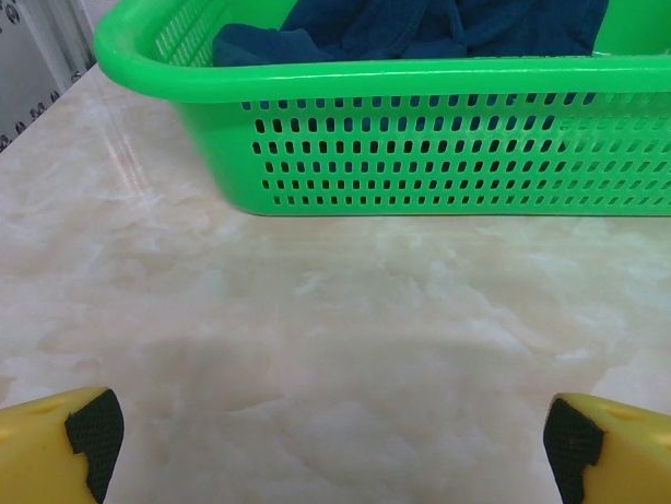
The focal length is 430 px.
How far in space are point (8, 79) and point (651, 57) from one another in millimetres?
460

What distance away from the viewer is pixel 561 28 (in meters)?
0.337

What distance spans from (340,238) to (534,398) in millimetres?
116

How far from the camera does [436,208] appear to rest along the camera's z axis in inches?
8.97

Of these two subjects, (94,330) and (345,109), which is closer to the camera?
(345,109)

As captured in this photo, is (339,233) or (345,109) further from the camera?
(339,233)

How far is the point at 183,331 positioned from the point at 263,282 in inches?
1.70

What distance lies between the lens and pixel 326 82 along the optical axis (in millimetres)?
144

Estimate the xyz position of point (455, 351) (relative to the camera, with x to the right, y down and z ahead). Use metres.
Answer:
(0.050, 0.042, 0.181)

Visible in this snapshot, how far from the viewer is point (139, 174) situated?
27.0 cm

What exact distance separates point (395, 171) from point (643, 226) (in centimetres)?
14.1

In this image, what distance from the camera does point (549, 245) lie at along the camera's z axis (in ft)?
0.726

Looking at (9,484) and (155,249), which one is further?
(155,249)

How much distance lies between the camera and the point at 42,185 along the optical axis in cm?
26.5

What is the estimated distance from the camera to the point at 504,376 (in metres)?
0.172

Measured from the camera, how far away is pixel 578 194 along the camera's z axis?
0.701ft

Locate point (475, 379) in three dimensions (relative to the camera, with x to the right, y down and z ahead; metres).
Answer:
(0.056, 0.051, 0.171)

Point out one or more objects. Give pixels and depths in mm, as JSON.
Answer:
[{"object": "t-shirt", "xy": [423, 22], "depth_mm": 303}]
